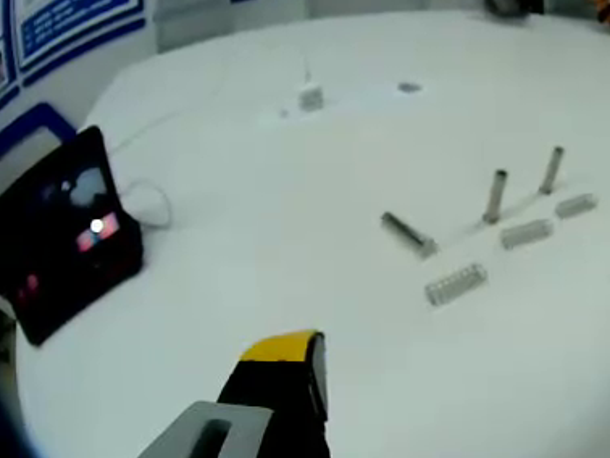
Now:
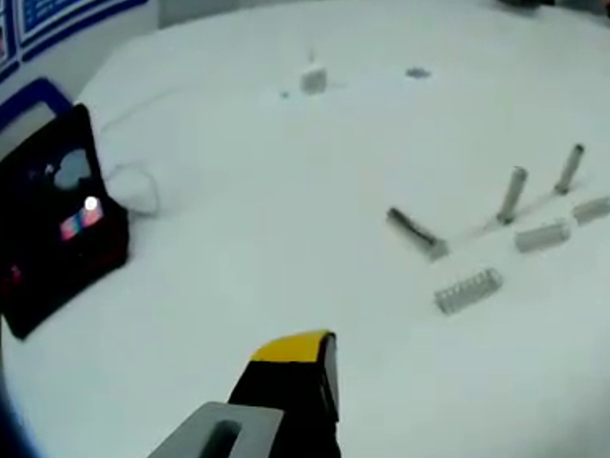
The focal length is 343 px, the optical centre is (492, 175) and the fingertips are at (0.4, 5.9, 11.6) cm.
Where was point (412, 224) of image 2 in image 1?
[405, 226]
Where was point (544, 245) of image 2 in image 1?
[528, 241]
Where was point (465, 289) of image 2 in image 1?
[453, 282]
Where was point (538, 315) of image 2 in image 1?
[522, 305]
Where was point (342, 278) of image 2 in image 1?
[340, 277]
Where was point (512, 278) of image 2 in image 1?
[497, 272]
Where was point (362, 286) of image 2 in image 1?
[357, 284]
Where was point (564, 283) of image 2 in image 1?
[547, 275]
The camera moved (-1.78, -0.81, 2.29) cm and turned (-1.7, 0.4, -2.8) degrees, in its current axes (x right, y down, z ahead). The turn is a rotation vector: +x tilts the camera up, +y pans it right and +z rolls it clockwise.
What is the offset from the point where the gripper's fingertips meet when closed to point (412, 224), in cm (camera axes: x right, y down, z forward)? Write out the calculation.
Same point in image 1: (405, 226)
Lens distortion: small
With the camera's turn undone = (405, 226) rotated by (1.7, -0.4, 2.8) degrees = (401, 211)
Disparity in y = 211 − 224 = -13 px
Pixels from centre = 211 − 175 = 36 px
Depth = (focal length × move down − pixels from centre × move ahead) ÷ disparity = (343 × (-0.81) − 36 × 2.29) ÷ (-13) = (-277.83 − 82.44) ÷ (-13) = -360.27 ÷ (-13) = 27.7 cm
Right of the camera ≈ -6.6 cm
Down from the camera ≈ 4.1 cm
Offset = (right, down, depth) − fingertips = (-6.6, 4.1, 27.7) − (0.4, 5.9, 11.6) = (-7.0, -1.8, 16.1) cm
Between the fingers? no
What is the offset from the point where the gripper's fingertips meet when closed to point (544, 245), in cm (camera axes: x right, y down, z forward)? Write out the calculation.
Same point in image 1: (528, 241)
Lens distortion: small
With the camera's turn undone = (528, 241) rotated by (1.7, -0.4, 2.8) degrees = (522, 232)
Disparity in x = 522 − 544 = -22 px
Pixels from centre = 522 − 492 = 30 px
Depth = (focal length × move right − pixels from centre × move ahead) ÷ disparity = (343 × (-1.78) − 30 × 2.29) ÷ (-22) = (-610.54 − 68.7) ÷ (-22) = -679.24 ÷ (-22) = 30.9 cm
Right of the camera ≈ 4.8 cm
Down from the camera ≈ 6.5 cm
Offset = (right, down, depth) − fingertips = (4.8, 6.5, 30.9) − (0.4, 5.9, 11.6) = (4.4, 0.6, 19.3) cm
Between the fingers? no
